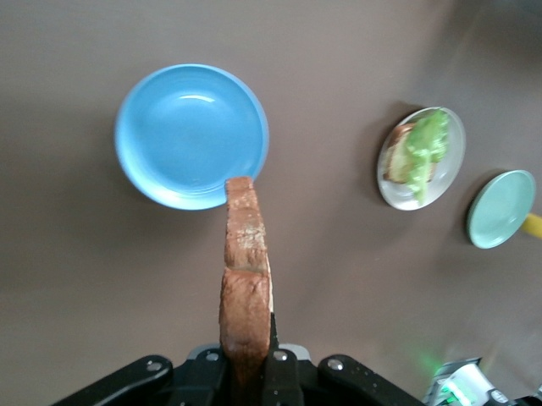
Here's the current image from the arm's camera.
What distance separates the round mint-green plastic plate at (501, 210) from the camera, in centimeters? 78.7cm
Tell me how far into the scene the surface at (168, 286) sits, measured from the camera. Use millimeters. 543mm
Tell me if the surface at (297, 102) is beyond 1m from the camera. no
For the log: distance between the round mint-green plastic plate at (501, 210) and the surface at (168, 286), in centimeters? 77.7cm
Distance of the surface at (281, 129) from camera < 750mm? yes
